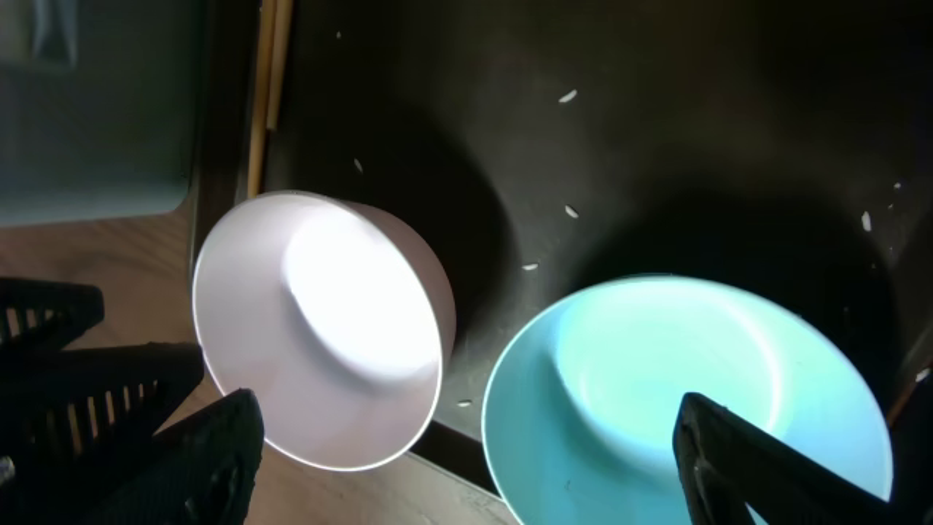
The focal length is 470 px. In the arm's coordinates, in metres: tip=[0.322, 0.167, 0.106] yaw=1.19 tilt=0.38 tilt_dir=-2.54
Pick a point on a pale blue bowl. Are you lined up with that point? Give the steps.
Pale blue bowl: pixel (646, 340)
Going straight down, the gripper lands at: (528, 321)
Gap right in the image ≈ 0.040 m
Gap up in the image ≈ -0.017 m
Image right, in the arm's axes = (cos(yaw), sin(yaw)) = (cos(1.19), sin(1.19)) = (0.372, 0.928)
Image up, in the arm's axes = (-sin(yaw), cos(yaw)) = (-0.928, 0.372)
Move = gap right × image right + gap up × image up = 0.040 × (0.372, 0.928) + (-0.017) × (-0.928, 0.372) = (0.031, 0.031) m
Target = tip + move = (0.322, 0.167) + (0.031, 0.031) = (0.353, 0.198) m
Distance to move = √(0.031² + 0.031²) = 0.044 m
Lined up (within 0.02 m)? 0.044 ≥ 0.02, so no
